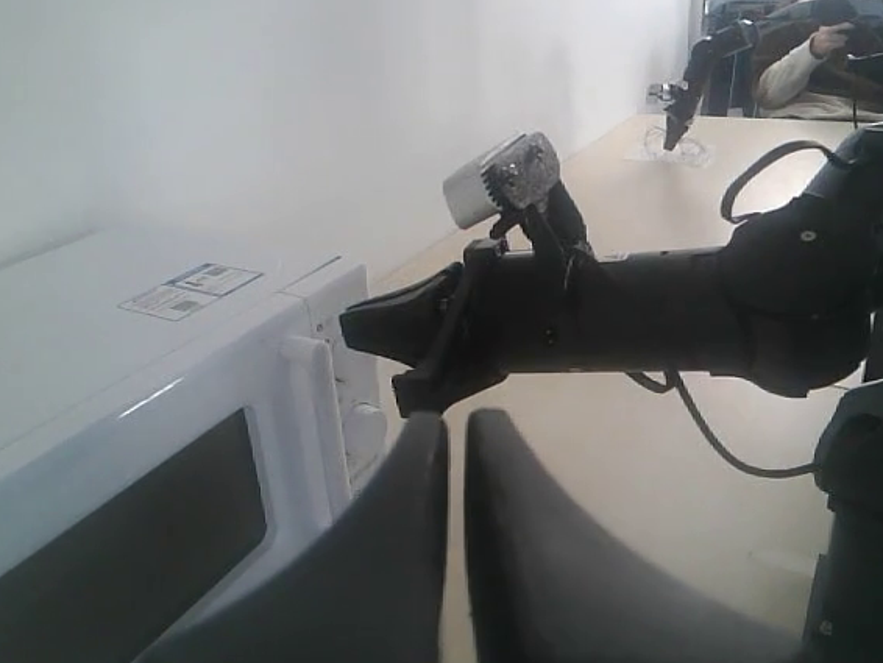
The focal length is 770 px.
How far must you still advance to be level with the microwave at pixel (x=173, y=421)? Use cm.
31.6 cm

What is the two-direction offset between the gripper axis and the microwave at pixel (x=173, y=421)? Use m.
Left 0.176 m, then down 0.171 m

